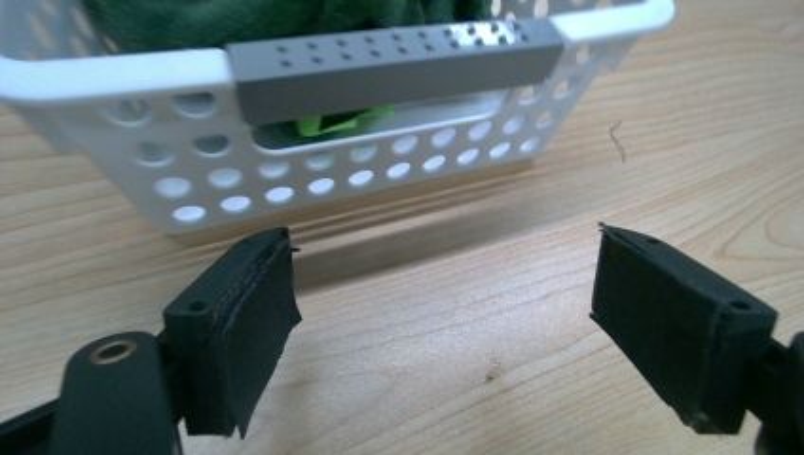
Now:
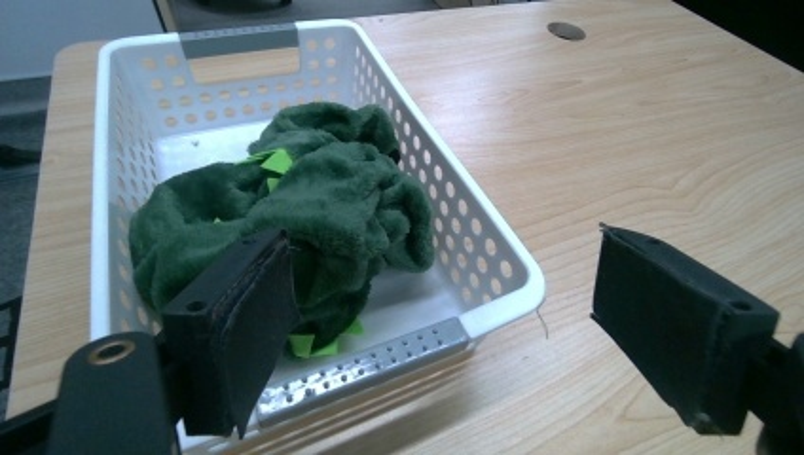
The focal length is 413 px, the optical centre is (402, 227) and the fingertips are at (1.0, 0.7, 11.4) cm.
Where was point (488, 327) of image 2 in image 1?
[596, 38]
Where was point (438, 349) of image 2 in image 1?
[524, 47]
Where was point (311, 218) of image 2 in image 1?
out of view
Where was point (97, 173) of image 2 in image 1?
out of view
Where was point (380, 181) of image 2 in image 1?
out of view
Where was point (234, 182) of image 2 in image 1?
out of view
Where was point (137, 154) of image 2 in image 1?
out of view
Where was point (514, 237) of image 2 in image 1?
out of view
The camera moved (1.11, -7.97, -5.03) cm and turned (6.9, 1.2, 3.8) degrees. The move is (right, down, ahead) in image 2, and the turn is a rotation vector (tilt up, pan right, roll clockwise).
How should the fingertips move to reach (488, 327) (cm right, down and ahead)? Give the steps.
Match in image 1: (596, 38)
Lens distortion: small
Corrected for the turn = (596, 38) rotated by (-6.9, -1.2, -3.8) degrees = (566, 85)
Disparity in y = 85 - 327 = -242 px
Pixels from centre = 85 - 227 = -142 px
Depth = (focal length * move down - pixels from centre * move ahead) / disparity = (413 * (-7.97) - (-142) * (-5.03)) / (-242) = (-3291.61 - 714.26) / (-242) = -4005.87 / (-242) = 16.6 cm
Right of the camera = (x - centre x) * depth / focal length = (488 - 402) * 16.6 / 413 = 3.5 cm
Down from the camera = (y - centre y) * depth / focal length = (327 - 227) * 16.6 / 413 = 4.0 cm
From the fingertips = (right, down, depth) - fingertips = (3.5, 4.0, 16.6) - (1.0, 0.7, 11.4) = (2.5, 3.3, 5.2) cm
Between the fingers? no
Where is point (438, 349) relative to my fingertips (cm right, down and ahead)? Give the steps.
Match in image 1: (524, 47)
Lens distortion: small
Corrected for the turn = (524, 47) rotated by (-6.9, -1.2, -3.8) degrees = (500, 97)
Disparity in y = 97 - 349 = -252 px
Pixels from centre = 97 - 227 = -130 px
Depth = (focal length * move down - pixels from centre * move ahead) / disparity = (413 * (-7.97) - (-130) * (-5.03)) / (-252) = (-3291.61 - 653.9) / (-252) = -3945.51 / (-252) = 15.7 cm
Right of the camera = (x - centre x) * depth / focal length = (438 - 402) * 15.7 / 413 = 1.4 cm
Down from the camera = (y - centre y) * depth / focal length = (349 - 227) * 15.7 / 413 = 4.6 cm
From the fingertips = (right, down, depth) - fingertips = (1.4, 4.6, 15.7) - (1.0, 0.7, 11.4) = (0.4, 3.9, 4.3) cm
Between the fingers? no
